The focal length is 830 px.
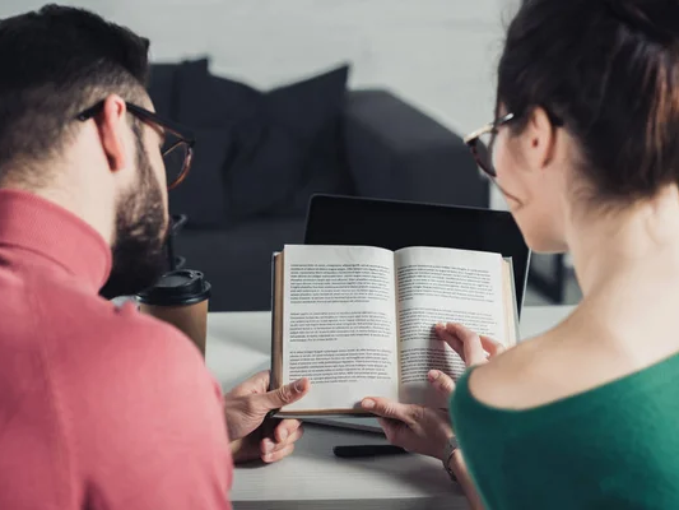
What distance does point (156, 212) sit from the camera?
3.06 ft

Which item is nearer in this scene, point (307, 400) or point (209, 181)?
point (307, 400)

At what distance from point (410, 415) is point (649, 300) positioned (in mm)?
401

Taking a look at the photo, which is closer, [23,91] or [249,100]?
[23,91]

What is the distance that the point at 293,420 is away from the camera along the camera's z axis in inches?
43.4

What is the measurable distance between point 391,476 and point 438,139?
5.54ft

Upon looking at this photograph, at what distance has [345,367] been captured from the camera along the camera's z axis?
1.07 metres

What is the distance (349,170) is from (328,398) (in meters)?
1.89

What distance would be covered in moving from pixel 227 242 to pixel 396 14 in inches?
51.2

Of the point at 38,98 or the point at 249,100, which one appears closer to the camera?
the point at 38,98

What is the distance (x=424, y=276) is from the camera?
1141mm

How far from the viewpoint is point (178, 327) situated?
121 centimetres

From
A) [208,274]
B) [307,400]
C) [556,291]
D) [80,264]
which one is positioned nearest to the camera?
[80,264]

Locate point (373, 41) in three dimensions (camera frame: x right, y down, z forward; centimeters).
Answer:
(14, -85, 333)

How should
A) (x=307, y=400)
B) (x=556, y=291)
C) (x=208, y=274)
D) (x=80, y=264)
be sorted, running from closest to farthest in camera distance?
1. (x=80, y=264)
2. (x=307, y=400)
3. (x=208, y=274)
4. (x=556, y=291)

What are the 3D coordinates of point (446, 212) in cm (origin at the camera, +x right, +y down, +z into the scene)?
(17, -7, 133)

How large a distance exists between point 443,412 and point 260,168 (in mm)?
1841

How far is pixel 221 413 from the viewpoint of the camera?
0.70m

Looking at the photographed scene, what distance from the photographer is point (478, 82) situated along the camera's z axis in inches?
137

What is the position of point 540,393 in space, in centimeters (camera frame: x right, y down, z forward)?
(17, 12, 72)

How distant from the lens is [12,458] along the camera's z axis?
0.61 m

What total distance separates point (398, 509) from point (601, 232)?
16.8 inches

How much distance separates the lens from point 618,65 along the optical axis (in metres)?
0.74
